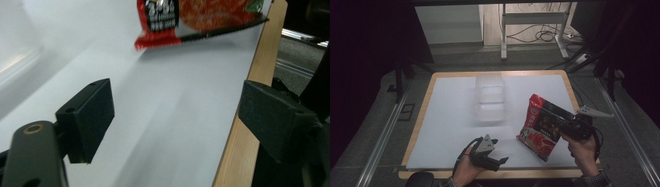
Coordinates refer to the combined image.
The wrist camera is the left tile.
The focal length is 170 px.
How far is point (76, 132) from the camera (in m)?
0.070
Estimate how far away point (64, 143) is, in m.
0.070
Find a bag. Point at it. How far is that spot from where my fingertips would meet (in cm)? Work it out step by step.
Where the fingertips would meet: pixel (180, 96), depth ≈ 11.2 cm
Bag: pixel (195, 19), depth ≈ 18.9 cm
Forward = object depth − fingertip depth = 18.9 − 11.2 = 7.7 cm
Right of the fingertips ≈ 2.4 cm
Down from the fingertips ≈ -8.4 cm
Total distance = √(forward² + right² + down²) = √(7.7² + 2.4² + (-8.4)²) = 11.6 cm
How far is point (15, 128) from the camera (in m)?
0.143
